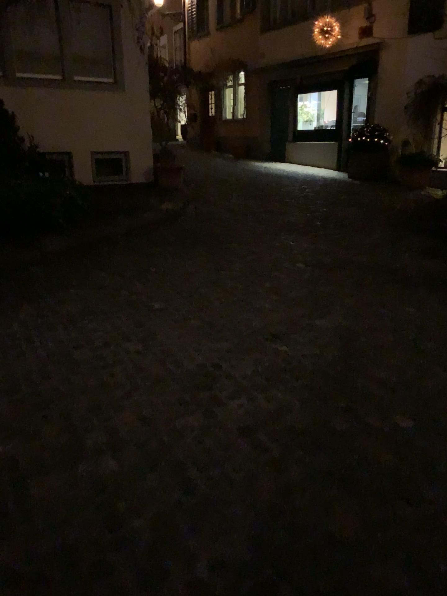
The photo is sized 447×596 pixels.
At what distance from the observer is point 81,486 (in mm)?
1923

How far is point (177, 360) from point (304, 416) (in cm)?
88

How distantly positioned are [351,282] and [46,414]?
2.94 meters

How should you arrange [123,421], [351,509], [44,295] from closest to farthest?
[351,509], [123,421], [44,295]

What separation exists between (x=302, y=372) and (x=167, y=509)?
1256mm

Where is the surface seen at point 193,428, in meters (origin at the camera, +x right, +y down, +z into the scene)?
(-0.14, 0.64, 2.31)

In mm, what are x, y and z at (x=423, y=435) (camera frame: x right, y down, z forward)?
(929, 664, 2283)

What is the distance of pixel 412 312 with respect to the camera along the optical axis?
12.3 ft

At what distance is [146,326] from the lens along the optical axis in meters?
3.42

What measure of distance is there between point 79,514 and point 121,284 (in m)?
2.67

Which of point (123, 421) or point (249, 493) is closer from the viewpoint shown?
point (249, 493)

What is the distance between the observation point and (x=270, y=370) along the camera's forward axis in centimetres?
285

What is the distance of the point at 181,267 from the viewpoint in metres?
4.80

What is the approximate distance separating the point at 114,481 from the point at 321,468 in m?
0.84

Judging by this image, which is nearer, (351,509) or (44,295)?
(351,509)

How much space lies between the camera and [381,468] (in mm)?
2059

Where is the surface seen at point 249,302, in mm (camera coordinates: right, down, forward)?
(209, 88, 3887)

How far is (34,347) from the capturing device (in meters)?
3.09

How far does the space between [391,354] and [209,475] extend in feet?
5.18

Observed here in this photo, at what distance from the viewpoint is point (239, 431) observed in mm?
2297

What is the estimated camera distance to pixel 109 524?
1.74 m

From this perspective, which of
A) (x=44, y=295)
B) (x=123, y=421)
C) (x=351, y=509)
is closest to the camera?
(x=351, y=509)
